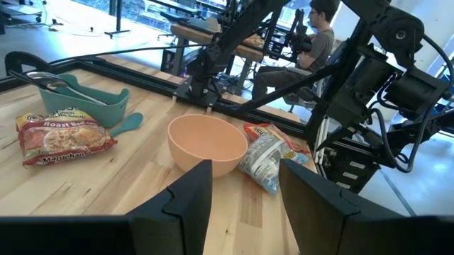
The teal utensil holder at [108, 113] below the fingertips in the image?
No.
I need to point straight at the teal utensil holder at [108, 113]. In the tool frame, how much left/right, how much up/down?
Left 25.3 cm; down 7.1 cm.
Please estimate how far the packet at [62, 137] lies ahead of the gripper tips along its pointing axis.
23.2 cm.
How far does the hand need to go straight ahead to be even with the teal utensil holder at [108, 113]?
34.5 cm.
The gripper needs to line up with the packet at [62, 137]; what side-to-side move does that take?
Left 27.0 cm.
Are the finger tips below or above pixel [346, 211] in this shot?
Above.
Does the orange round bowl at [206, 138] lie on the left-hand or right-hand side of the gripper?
Left.
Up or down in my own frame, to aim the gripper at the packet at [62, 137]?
Down.
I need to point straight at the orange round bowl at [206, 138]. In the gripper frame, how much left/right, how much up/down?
Left 5.9 cm; down 12.7 cm.
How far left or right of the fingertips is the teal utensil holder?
Left 25.3 cm.
